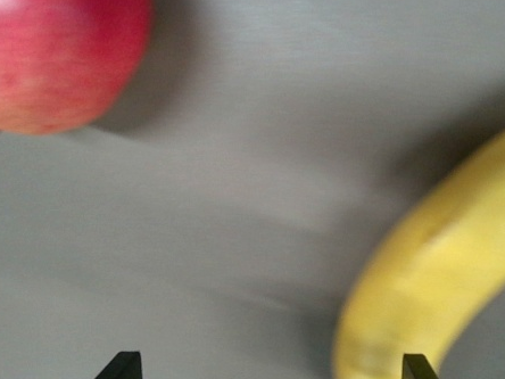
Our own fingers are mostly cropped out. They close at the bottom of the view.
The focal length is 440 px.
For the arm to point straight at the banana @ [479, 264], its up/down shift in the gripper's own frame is 4.7 cm up.
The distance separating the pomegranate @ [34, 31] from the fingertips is 13.3 cm.
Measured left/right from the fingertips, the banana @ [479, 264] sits 6.8 cm to the right.
